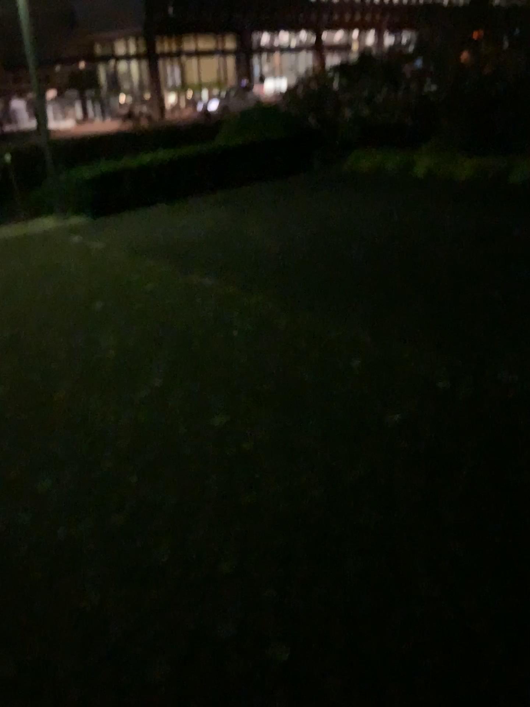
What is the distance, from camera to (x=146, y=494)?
8.70ft

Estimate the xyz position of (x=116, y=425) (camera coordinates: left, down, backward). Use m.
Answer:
(0.79, 0.42, -3.18)

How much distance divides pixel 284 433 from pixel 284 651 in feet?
4.02

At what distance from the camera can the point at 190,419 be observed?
318cm

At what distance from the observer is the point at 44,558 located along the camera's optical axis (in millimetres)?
2342

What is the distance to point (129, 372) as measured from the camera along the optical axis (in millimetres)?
3723

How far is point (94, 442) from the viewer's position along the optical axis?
3051 mm

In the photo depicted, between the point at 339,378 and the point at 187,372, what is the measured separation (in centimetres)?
93

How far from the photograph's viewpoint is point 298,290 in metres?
4.90

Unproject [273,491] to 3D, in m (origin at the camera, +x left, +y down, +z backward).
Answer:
(-0.04, 0.64, -2.61)

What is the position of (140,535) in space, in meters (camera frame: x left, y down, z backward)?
(0.50, 0.77, -2.42)

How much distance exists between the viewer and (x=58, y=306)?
16.3ft

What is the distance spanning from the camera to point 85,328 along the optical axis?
4453 millimetres

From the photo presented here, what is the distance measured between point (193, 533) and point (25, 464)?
1033 mm

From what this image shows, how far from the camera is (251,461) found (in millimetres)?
2816
